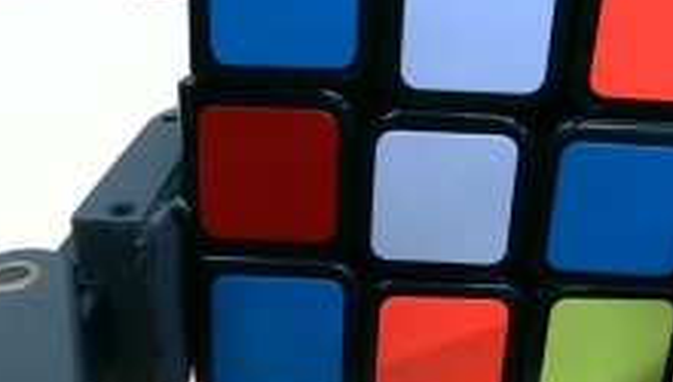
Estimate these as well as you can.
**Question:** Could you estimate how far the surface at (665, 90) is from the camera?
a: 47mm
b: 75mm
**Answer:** b

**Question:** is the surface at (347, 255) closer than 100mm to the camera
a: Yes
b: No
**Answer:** a

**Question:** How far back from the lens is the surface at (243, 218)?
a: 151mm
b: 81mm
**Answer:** b

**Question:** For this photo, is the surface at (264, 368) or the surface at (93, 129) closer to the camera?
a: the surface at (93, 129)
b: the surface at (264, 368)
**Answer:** b

